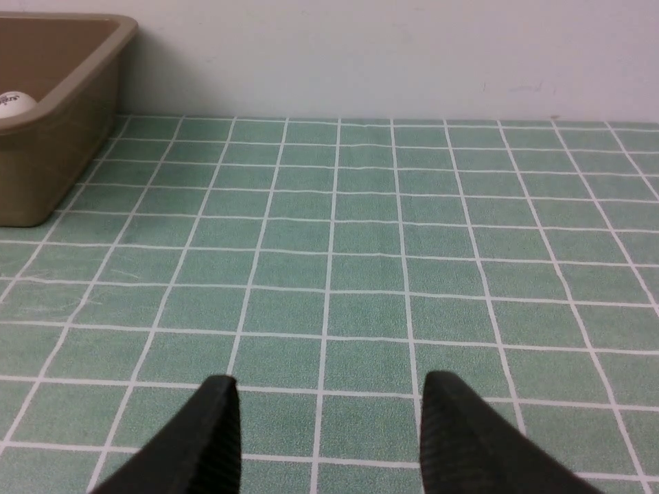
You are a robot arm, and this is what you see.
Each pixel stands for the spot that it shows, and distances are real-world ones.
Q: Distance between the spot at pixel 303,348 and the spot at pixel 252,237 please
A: 11.2 cm
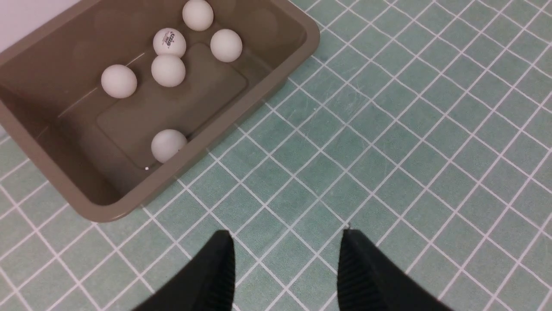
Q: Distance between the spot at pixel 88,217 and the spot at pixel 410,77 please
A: 40.4 cm
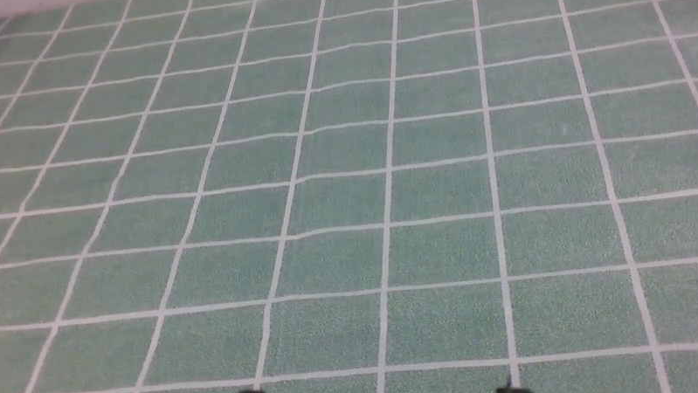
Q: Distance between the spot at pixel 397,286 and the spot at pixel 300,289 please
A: 4.1 cm
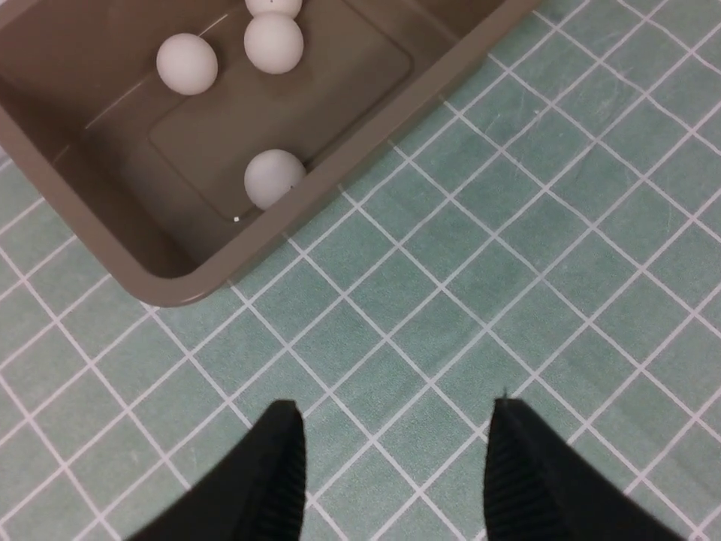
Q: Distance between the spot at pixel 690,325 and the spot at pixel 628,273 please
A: 4.6 cm
